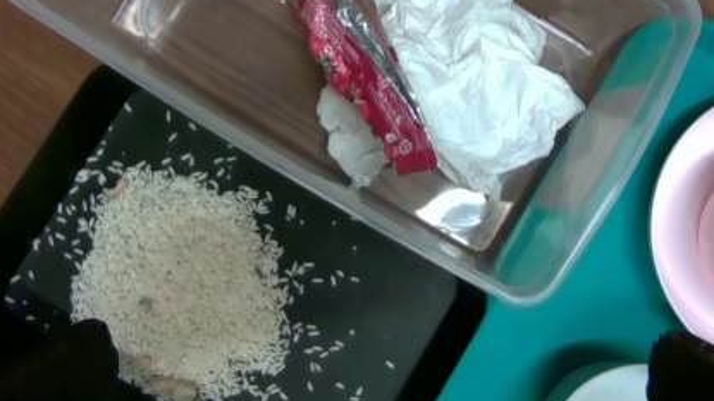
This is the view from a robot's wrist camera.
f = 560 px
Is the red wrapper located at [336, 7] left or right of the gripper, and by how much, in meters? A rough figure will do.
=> Left by 0.03 m
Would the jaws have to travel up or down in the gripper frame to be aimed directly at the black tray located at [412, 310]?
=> Down
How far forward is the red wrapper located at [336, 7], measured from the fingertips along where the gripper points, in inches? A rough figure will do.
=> 10 in
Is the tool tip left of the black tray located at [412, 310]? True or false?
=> True
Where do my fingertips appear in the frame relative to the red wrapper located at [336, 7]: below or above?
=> Below
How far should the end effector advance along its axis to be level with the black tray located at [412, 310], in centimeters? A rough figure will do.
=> 21 cm
